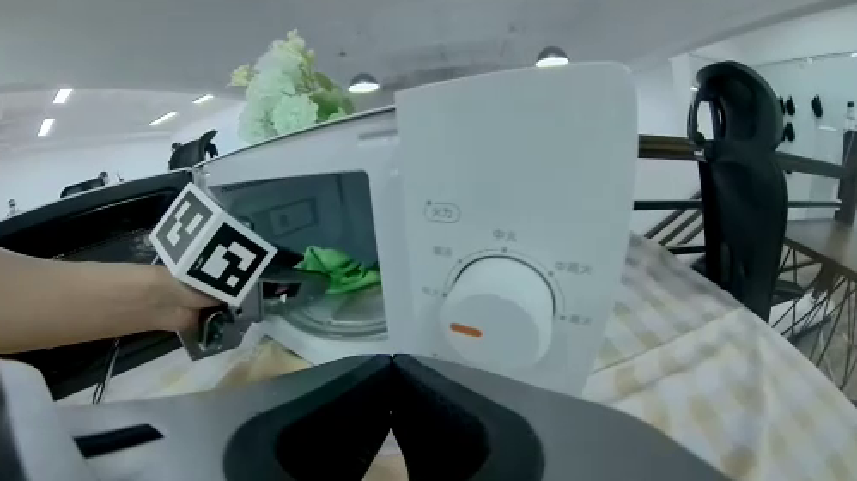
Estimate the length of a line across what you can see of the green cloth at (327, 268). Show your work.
True size ≈ 9.4 cm
Endpoints: (304, 257), (366, 287)
Size in the image = sqrt((366 - 304)^2 + (287 - 257)^2) = 69 px
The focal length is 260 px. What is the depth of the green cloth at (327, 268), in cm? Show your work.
Distance from the camera = focal length * true size / size in the image = 260 * 9.4 / 69 = 35.4 cm
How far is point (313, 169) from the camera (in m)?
0.175
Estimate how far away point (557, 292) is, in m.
0.079
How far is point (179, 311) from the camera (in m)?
0.191
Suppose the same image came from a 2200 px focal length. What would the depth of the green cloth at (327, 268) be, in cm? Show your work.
Distance from the camera = focal length * true size / size in the image = 2200 * 9.4 / 69 = 299.7 cm
